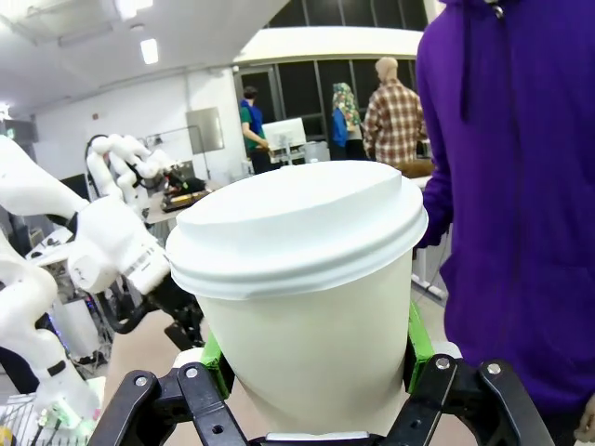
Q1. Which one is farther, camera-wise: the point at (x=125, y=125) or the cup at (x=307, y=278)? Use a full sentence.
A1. Of the point at (x=125, y=125) and the cup at (x=307, y=278), the more remote from the camera is the point at (x=125, y=125).

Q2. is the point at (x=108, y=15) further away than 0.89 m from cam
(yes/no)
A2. Yes.

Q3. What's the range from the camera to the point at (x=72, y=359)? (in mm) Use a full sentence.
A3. The estimated depth of the point at (x=72, y=359) from the camera is 2041 mm.

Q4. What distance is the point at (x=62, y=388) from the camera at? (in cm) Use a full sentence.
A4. The distance between the lens and the point at (x=62, y=388) is 63.1 cm.

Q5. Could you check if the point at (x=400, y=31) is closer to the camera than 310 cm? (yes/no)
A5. No.

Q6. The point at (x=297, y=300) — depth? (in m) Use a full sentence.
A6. The point at (x=297, y=300) lies at roughly 0.078 m from the camera.

